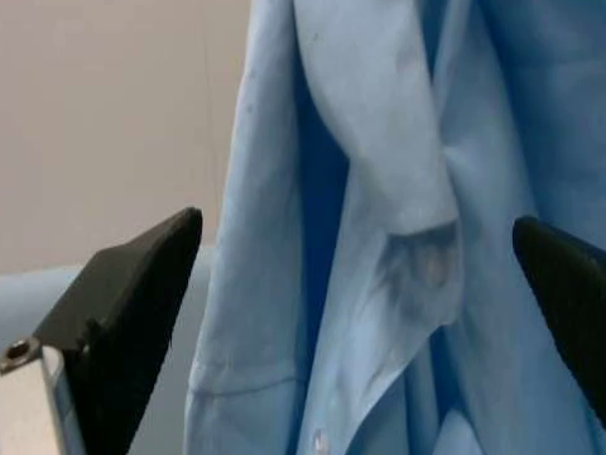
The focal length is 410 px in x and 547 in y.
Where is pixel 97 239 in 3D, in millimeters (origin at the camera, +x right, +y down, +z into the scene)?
(-330, 15, 673)

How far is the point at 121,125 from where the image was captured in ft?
2.21

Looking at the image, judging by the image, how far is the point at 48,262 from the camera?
25.81 inches

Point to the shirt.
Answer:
(427, 177)

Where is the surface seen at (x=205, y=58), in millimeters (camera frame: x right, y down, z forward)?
(-166, -216, 706)

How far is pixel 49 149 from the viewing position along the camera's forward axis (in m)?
0.65

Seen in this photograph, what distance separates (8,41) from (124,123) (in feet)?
0.59

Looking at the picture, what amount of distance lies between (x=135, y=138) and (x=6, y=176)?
0.19 metres

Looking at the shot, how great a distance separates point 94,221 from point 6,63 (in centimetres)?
21.2

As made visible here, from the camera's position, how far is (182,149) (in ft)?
2.30

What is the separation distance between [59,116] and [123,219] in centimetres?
14.9

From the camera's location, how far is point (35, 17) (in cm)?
63.9

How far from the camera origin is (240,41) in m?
0.72

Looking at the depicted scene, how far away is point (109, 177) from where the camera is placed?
67.2 cm

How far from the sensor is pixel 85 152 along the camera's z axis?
66.1 centimetres
